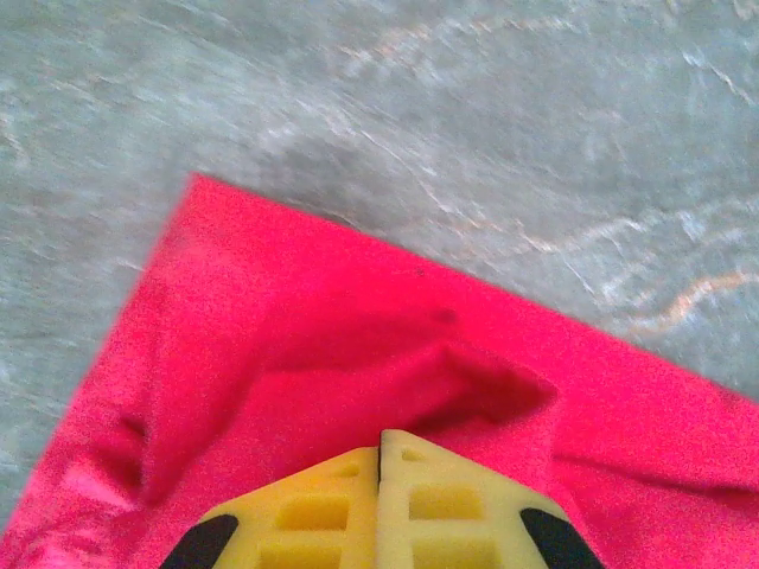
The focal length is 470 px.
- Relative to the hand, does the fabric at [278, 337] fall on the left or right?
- Left, no doubt.
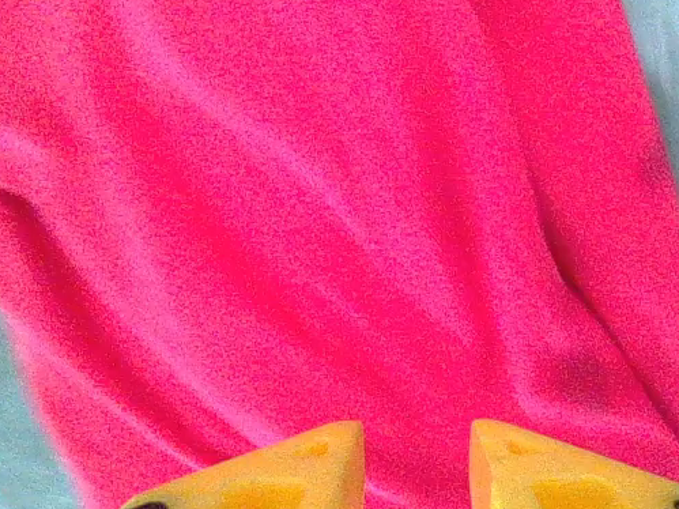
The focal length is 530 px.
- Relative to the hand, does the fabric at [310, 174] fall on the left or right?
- Left, no doubt.
